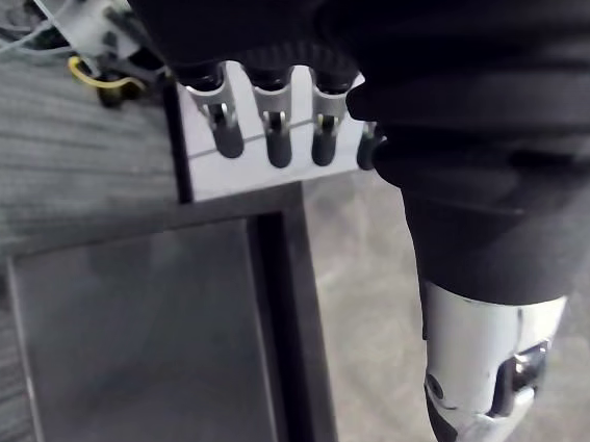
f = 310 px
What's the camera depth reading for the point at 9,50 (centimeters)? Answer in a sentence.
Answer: The distance from the camera to the point at 9,50 is 61.4 centimeters.
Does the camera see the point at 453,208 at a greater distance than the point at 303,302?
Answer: no
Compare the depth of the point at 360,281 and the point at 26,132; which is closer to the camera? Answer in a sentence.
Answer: Comparing how far the point at 360,281 and the point at 26,132 are from the camera, the nearer is the point at 360,281.
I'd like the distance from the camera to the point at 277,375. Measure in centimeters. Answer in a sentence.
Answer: The camera sees the point at 277,375 at a depth of 21.7 centimeters.
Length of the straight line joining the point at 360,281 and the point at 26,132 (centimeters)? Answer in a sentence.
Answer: A straight line from the point at 360,281 to the point at 26,132 would be 74.1 centimeters long.
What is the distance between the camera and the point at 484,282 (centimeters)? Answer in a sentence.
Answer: The camera is separated from the point at 484,282 by 6.5 centimeters.
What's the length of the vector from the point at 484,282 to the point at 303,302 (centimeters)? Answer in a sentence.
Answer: The 3D distance between the point at 484,282 and the point at 303,302 comes to 14.2 centimeters.
